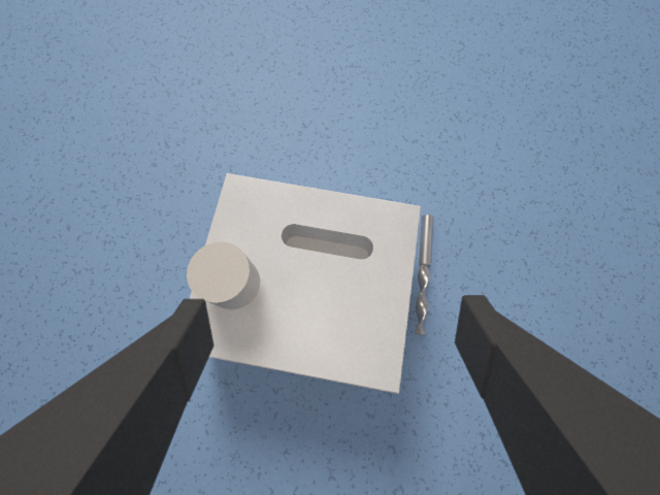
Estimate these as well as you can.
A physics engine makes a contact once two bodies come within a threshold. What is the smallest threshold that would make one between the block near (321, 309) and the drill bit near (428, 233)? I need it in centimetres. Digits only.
1.2

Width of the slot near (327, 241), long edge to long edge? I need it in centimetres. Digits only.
1.2

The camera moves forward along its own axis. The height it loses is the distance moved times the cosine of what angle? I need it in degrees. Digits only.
17

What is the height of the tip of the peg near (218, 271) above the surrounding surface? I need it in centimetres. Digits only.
2.4

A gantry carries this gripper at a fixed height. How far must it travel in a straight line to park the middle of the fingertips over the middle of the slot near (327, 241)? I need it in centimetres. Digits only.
4.3

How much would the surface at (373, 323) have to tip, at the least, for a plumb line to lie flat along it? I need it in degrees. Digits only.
90

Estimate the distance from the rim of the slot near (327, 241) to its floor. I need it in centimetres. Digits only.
1.9

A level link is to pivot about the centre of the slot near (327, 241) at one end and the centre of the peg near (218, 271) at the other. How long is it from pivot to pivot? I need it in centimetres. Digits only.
4.8

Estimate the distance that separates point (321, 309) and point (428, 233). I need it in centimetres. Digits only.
9.4

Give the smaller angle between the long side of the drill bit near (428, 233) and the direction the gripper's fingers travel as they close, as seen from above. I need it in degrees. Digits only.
82

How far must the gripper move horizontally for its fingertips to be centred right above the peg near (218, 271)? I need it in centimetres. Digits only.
5.0

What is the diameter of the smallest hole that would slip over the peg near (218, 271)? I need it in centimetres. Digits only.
2.5

